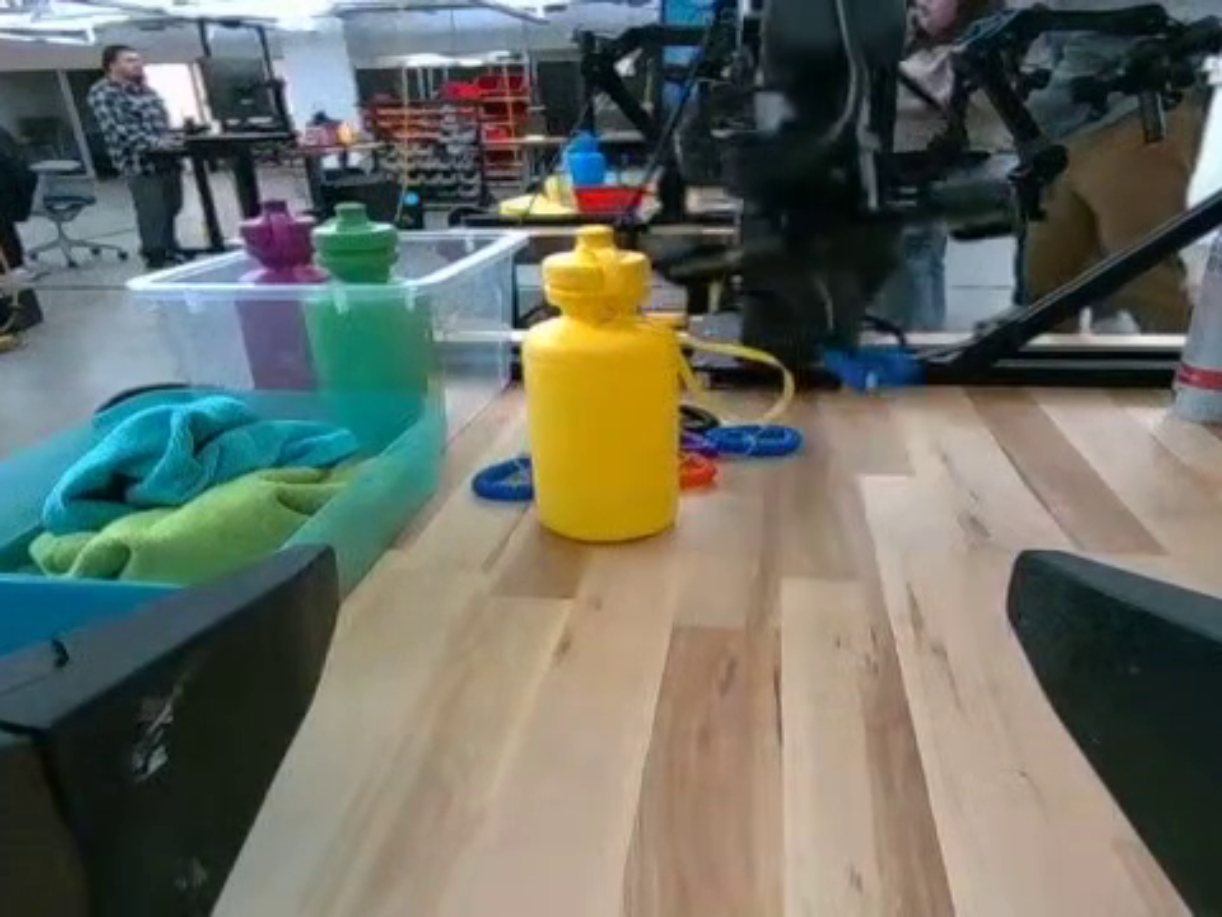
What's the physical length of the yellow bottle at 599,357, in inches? 7.1 inches
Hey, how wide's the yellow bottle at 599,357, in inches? 3.4 inches
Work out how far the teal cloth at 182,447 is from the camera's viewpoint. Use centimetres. 44.9 centimetres
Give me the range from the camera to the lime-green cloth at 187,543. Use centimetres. 39.8 centimetres
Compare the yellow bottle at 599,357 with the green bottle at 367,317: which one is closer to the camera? The yellow bottle
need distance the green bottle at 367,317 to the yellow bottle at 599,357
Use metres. 0.206 metres
